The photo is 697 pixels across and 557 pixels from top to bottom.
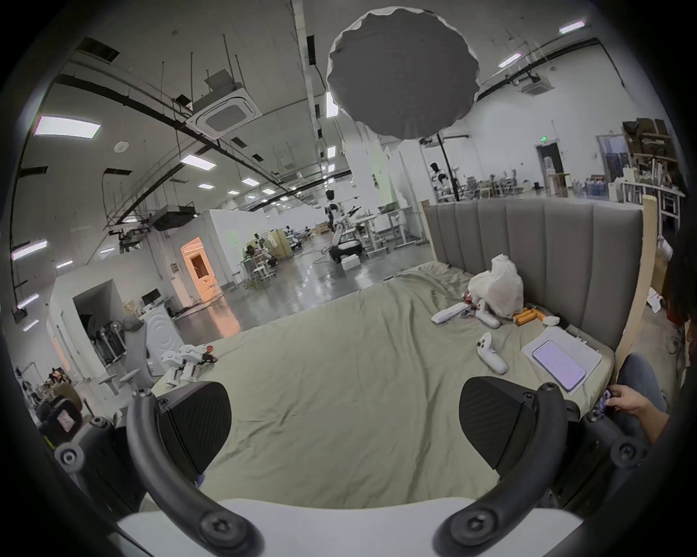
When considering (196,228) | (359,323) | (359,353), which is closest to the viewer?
(359,353)

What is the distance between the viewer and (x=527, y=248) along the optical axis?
1.619 feet

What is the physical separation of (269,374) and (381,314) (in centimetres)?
53.2

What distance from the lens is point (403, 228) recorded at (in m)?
4.119

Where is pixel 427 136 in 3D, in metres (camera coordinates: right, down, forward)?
(0.482, -0.874, 1.014)

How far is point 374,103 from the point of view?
2.892 feet

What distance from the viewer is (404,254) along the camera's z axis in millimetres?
3375

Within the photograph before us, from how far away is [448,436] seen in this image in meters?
0.312

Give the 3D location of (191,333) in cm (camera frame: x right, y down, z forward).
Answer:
(-322.6, 111.7, 335.0)

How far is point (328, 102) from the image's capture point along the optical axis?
3.321 meters

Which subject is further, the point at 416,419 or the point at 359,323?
the point at 359,323

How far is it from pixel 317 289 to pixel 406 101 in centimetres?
281.4

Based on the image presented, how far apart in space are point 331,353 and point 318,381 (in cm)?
14.4

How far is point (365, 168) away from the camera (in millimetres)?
5397

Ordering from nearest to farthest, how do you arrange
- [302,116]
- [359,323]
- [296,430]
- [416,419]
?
[416,419] < [296,430] < [359,323] < [302,116]

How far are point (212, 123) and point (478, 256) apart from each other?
3963 millimetres

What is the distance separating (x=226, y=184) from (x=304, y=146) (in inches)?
124.11

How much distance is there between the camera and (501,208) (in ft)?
1.842

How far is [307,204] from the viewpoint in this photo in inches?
260.39

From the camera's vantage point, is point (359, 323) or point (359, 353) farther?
point (359, 323)

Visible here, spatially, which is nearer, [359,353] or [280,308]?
[359,353]

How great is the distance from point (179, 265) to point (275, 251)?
374.1cm

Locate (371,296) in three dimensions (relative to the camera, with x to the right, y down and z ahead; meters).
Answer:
(0.119, 0.095, 1.100)
